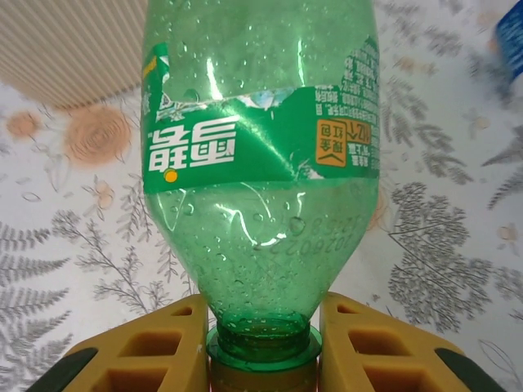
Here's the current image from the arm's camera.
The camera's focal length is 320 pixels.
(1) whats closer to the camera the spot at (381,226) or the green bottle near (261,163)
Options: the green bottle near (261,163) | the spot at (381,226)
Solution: the green bottle near (261,163)
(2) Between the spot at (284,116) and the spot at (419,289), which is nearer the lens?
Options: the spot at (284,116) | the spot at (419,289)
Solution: the spot at (284,116)
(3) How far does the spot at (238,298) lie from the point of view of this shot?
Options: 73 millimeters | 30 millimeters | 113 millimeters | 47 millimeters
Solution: 73 millimeters
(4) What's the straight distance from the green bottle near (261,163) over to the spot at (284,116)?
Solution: 11 millimeters.
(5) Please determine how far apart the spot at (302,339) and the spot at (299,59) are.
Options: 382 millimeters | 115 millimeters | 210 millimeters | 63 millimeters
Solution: 63 millimeters
